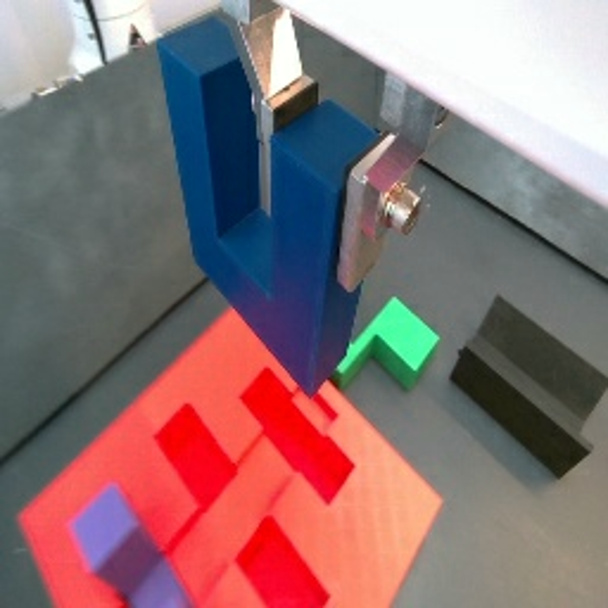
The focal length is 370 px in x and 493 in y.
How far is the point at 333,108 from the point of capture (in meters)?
0.143

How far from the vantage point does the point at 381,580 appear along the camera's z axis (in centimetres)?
26.0

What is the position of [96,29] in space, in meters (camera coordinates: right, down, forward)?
(-0.265, -0.274, 0.486)

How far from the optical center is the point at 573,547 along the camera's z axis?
320mm

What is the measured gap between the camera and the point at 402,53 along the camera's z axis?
76 mm

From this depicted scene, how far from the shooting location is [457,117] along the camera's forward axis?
557 mm

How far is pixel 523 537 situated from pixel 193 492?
0.962ft

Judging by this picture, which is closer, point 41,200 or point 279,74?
point 279,74

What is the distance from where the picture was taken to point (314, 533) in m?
0.275

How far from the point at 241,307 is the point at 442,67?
158 mm

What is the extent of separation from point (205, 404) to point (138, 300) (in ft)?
0.495

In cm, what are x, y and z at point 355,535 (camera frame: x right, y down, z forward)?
(4.3, 12.7, 27.5)

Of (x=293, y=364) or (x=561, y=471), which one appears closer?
(x=293, y=364)

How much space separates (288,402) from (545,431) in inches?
9.24

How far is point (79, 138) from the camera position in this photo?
38.3cm

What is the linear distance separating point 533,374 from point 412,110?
1.232 feet

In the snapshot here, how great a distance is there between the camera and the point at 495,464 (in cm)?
35.5

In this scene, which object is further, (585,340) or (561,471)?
(585,340)

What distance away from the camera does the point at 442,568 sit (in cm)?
31.2

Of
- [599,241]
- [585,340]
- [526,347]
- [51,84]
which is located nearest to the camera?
[526,347]

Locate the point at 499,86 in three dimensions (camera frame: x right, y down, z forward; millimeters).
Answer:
(36, -29, 64)

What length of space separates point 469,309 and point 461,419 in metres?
0.114

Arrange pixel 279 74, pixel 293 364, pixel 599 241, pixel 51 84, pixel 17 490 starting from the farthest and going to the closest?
pixel 51 84, pixel 599 241, pixel 17 490, pixel 293 364, pixel 279 74
